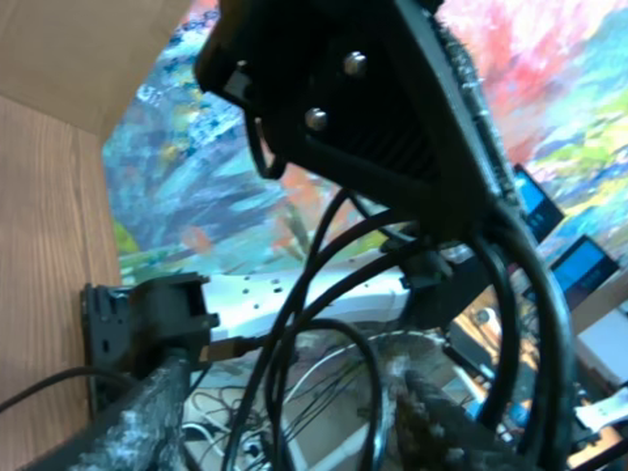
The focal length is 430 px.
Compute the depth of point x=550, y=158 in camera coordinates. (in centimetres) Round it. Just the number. 148
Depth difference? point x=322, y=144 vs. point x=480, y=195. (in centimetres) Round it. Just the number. 3
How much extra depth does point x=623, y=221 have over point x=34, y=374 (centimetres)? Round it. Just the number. 170
